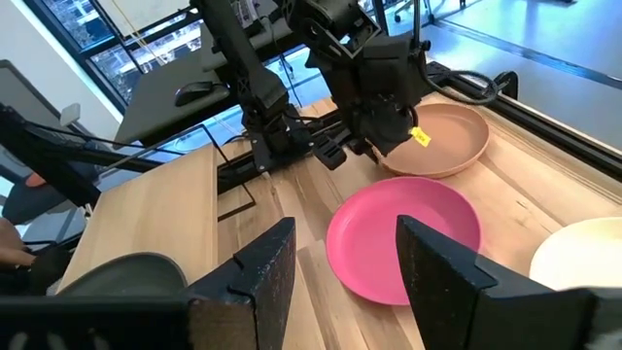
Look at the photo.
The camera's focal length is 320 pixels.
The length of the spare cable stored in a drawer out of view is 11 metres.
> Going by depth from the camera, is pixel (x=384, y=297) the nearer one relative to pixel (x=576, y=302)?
no
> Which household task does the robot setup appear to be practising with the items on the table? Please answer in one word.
Tableware-sorting
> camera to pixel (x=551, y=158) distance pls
44.4 cm
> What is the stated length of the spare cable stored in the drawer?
11 metres
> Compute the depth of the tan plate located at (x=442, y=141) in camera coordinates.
54.2 cm
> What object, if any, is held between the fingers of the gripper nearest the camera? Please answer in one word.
Nothing
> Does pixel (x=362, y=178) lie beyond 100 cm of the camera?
no
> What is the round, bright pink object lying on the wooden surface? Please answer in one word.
Plate
